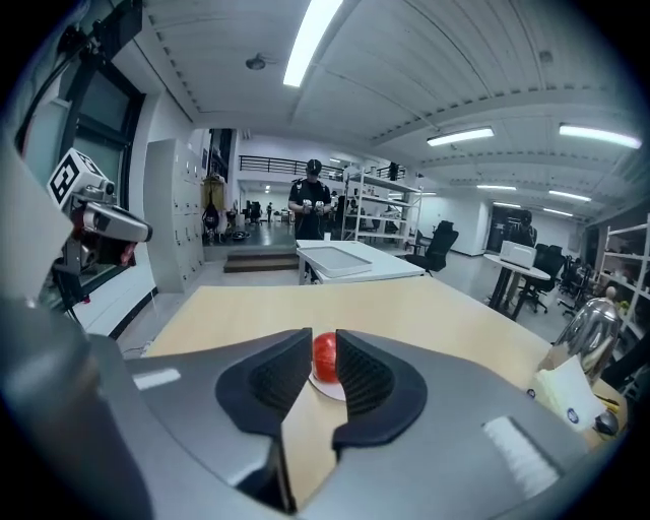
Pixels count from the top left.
**What's the camera depth reading for the plate (meters)? Roughly is fine. Number only.**
0.2

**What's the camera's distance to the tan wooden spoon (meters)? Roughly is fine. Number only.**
Can't see any tan wooden spoon.

**farther from camera: the spot at (221, 322) or the spot at (351, 133)?**
spot at (351, 133)

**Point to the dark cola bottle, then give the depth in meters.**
Not visible.

